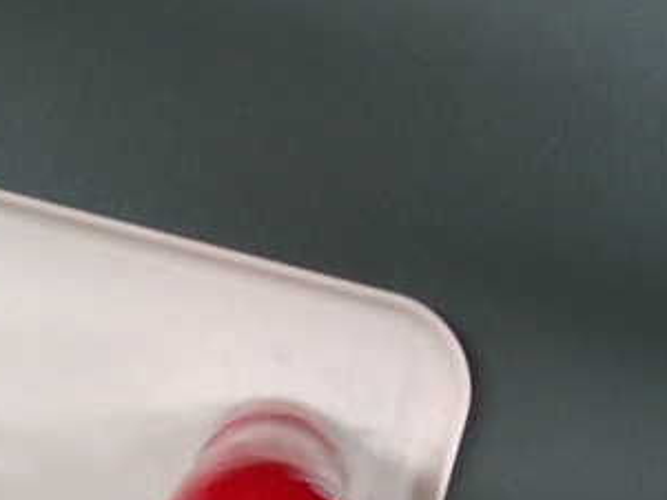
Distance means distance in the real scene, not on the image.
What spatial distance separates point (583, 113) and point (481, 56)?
0.042 meters

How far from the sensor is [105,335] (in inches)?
11.97

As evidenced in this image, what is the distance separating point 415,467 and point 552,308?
0.247 feet

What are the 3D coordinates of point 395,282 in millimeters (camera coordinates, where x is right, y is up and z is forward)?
(22, -12, 308)

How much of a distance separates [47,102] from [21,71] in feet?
0.048

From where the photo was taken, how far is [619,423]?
1.003 feet

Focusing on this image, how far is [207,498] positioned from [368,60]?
191 mm

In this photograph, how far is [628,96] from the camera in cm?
31.4

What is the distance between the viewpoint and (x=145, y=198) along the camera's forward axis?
0.308 metres

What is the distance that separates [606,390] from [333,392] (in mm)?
98

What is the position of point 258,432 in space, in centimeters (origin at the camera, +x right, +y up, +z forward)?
(-2.2, -5.3, 24.3)

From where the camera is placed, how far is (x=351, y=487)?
30.1cm

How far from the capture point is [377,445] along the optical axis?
30.3 cm

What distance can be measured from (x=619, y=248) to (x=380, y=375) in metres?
0.096

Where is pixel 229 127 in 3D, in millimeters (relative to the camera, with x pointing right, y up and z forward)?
(-37, 43, 311)

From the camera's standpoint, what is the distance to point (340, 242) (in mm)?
308

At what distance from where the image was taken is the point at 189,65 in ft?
1.024

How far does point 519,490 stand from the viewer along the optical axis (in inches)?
11.94
